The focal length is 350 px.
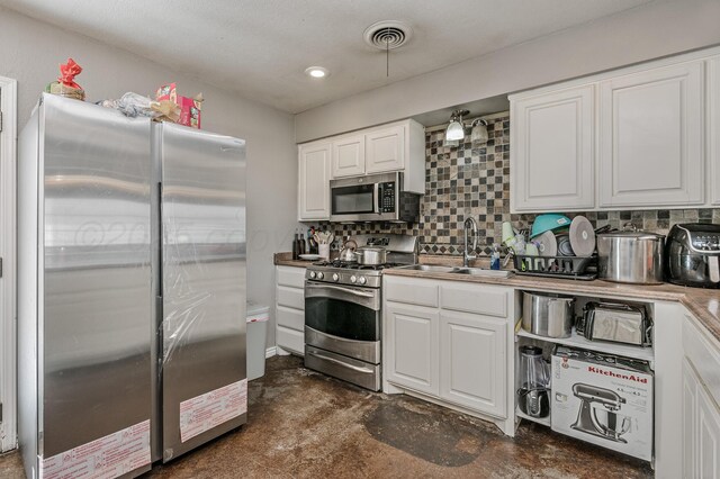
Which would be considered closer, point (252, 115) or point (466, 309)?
point (466, 309)

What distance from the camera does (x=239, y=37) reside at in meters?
2.24

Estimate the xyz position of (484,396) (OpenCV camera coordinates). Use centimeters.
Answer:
(75, 95, 214)

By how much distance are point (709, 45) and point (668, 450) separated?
1.99 metres

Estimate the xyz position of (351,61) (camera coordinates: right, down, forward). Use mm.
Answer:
(-61, -1294, 2555)

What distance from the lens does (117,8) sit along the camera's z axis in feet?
6.38

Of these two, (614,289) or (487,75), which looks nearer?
(614,289)

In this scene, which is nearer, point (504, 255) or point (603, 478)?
point (603, 478)

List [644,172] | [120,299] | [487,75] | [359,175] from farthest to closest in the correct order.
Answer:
[359,175] > [487,75] > [644,172] > [120,299]

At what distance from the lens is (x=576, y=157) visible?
214 centimetres

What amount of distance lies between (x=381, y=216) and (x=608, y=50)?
1808 millimetres

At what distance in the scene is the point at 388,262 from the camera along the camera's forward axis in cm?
317

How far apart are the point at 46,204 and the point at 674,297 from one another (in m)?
2.72

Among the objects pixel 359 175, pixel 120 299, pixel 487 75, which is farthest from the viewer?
pixel 359 175

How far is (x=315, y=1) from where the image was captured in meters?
1.90

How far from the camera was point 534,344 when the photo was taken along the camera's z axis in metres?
2.38

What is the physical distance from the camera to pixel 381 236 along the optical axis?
3.36 meters

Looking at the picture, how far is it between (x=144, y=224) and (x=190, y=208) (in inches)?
9.2

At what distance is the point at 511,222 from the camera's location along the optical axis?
8.75 feet

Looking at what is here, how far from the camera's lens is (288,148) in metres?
3.63

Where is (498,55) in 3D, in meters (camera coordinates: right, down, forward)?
(0.95, -1.25, 2.39)

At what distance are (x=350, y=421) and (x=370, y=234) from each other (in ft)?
5.68

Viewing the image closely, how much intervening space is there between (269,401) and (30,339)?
1.41m
